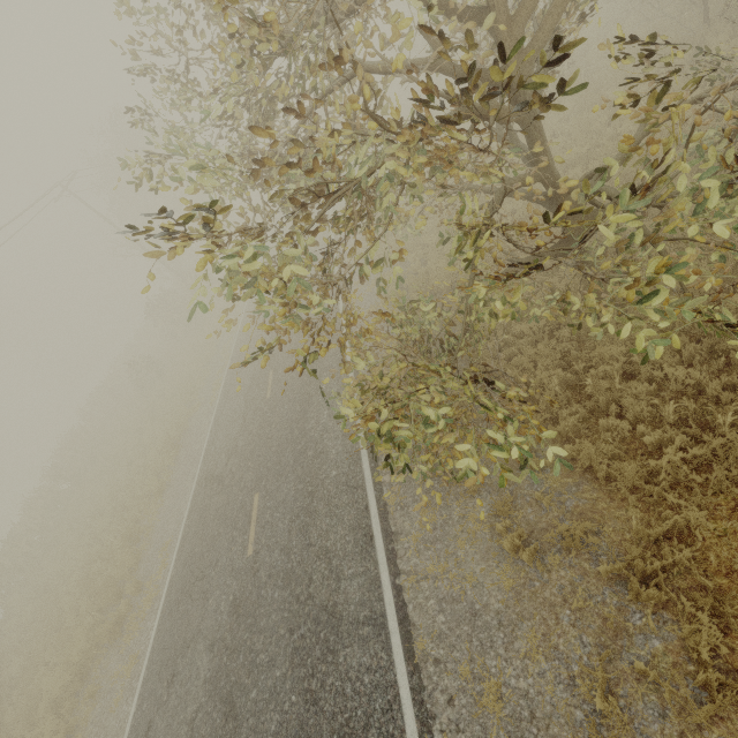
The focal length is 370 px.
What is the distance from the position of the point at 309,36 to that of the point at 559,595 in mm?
7866

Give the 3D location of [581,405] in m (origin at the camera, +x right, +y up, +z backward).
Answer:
(3.85, -0.66, -6.67)

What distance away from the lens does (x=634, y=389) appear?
6203 mm

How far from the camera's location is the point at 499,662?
202 inches

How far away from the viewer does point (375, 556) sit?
7.15 m

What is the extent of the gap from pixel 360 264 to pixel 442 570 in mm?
5217

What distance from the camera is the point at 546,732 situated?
14.7 ft

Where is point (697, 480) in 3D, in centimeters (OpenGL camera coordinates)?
(435, -147, -489)

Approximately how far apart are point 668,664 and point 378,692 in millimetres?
3916

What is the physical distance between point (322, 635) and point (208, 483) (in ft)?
25.0

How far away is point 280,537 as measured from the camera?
29.1 ft

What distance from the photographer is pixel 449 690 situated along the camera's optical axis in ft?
17.4

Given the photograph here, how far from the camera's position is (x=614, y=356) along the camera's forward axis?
263 inches

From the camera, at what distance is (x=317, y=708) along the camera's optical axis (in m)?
6.01

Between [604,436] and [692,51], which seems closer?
[604,436]

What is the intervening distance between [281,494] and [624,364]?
8327 millimetres

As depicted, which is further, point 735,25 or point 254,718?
point 735,25

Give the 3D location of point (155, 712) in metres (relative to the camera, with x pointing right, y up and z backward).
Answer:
(-4.65, -7.46, -8.02)

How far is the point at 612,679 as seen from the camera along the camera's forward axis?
14.5 ft

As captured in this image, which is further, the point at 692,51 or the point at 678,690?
the point at 692,51

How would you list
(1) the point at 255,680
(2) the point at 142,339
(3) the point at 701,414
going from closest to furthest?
(3) the point at 701,414
(1) the point at 255,680
(2) the point at 142,339

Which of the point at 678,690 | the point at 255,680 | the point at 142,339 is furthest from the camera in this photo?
the point at 142,339
